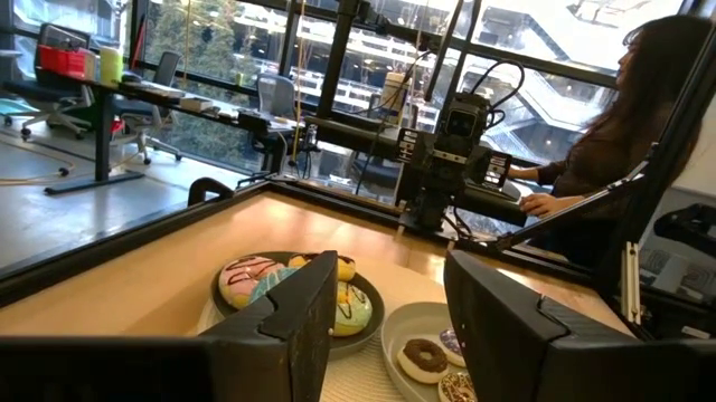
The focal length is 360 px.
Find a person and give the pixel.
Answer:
[627, 145]

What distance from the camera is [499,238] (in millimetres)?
761

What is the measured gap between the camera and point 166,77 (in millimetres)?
2611

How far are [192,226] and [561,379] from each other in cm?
58.1

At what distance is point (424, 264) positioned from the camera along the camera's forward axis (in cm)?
63.8

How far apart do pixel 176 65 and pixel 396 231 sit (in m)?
2.604

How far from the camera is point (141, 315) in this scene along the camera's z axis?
345 millimetres

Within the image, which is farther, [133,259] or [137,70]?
[137,70]

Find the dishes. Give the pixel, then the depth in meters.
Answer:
(374,316), 0.413 meters

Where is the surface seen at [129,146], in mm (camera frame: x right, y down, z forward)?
(-1761, -443, 2728)

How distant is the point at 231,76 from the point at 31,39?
59.06 inches

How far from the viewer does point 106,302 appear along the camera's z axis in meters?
0.350

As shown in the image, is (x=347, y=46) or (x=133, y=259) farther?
(x=347, y=46)

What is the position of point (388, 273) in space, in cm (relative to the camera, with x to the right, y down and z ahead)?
(4.3, 10.5, 56.1)

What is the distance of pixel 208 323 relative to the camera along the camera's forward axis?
1.131 feet

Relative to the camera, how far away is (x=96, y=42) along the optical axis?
2903 millimetres

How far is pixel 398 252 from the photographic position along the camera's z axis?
0.662m

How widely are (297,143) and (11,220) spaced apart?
1.291 metres

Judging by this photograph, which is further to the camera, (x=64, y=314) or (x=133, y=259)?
(x=133, y=259)
